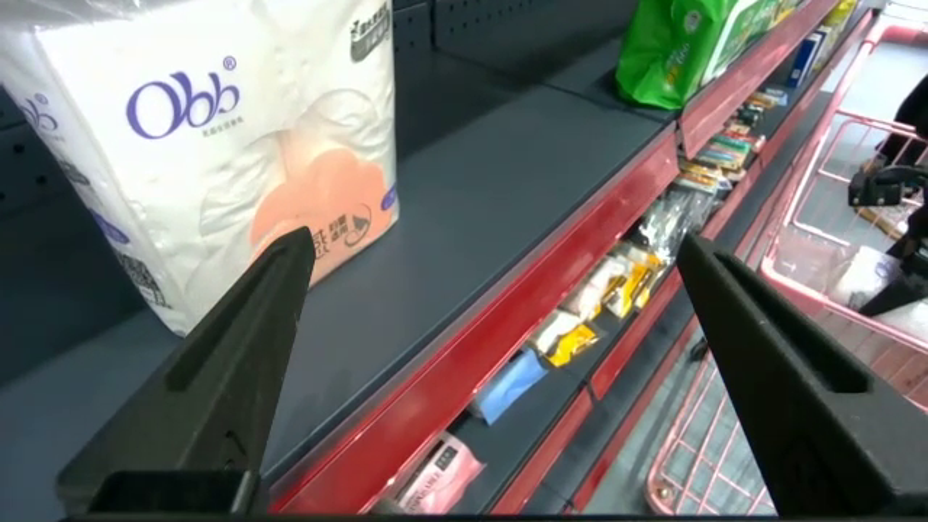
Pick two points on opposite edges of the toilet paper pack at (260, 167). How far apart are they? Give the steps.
Physical size ≈ 16.0 cm
Endpoints: (63, 167), (395, 167)
Size in pixels = 395 - 63 = 332 px
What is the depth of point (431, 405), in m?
0.273
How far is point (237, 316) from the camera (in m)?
0.095
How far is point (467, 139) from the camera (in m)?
0.428
